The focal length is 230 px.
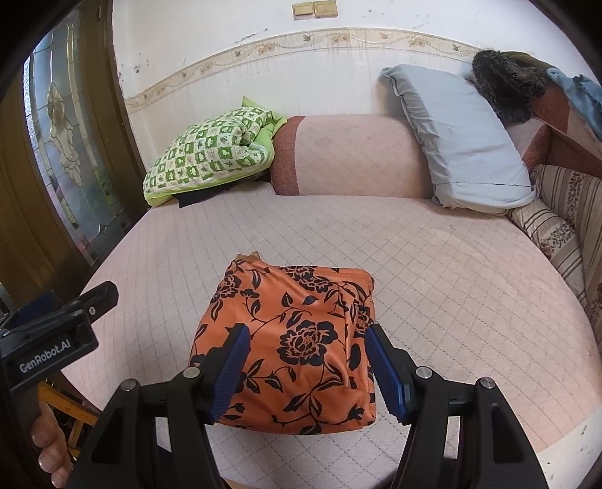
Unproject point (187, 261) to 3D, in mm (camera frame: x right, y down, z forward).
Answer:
(-271, 0, 489)

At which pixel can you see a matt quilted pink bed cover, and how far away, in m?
(432, 263), 0.400 m

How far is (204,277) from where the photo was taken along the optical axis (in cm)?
44.2

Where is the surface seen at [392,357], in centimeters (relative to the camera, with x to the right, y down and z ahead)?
(3.6, 3.9, 8.5)

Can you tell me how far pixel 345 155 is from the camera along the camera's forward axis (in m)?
0.609

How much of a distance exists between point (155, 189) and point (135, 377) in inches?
24.59

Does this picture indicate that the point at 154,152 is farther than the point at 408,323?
Yes

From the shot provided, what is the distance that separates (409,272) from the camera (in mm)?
394

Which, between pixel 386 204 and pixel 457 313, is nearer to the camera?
pixel 457 313

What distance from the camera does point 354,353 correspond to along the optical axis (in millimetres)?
233

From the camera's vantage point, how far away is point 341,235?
496mm

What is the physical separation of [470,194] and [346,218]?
32.4 centimetres

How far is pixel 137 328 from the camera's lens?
1.150 feet

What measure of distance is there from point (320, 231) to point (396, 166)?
30.8 centimetres

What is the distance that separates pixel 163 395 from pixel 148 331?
0.378m

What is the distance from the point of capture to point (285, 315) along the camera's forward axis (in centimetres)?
28.8

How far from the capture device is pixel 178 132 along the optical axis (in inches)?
36.31

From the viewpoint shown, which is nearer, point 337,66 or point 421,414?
point 421,414
